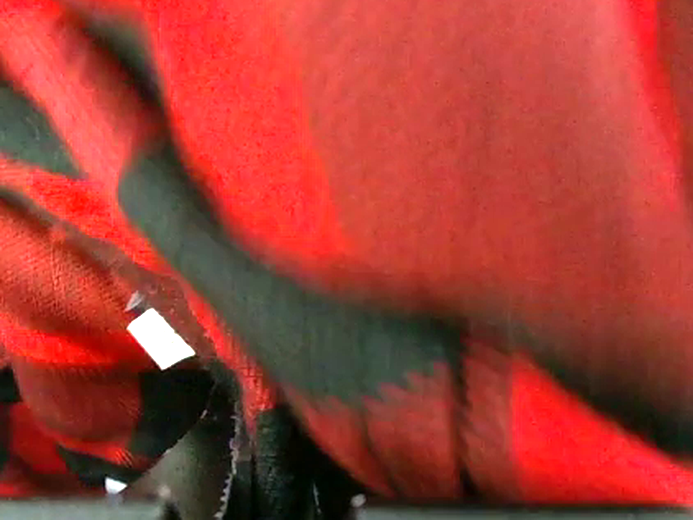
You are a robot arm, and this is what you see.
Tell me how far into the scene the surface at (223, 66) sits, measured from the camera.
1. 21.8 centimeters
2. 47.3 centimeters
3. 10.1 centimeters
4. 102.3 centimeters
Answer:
3
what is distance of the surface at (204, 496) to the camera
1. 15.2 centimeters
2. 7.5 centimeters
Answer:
2
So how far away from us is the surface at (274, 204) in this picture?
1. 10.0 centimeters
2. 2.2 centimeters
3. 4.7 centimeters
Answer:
1
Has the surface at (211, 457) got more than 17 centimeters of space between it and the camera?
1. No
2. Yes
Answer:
1
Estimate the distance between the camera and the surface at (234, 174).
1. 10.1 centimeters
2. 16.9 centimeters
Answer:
1
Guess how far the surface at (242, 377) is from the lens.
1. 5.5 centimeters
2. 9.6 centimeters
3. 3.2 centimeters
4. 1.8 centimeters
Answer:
2
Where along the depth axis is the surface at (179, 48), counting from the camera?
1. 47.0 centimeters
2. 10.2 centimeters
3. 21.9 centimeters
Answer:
2
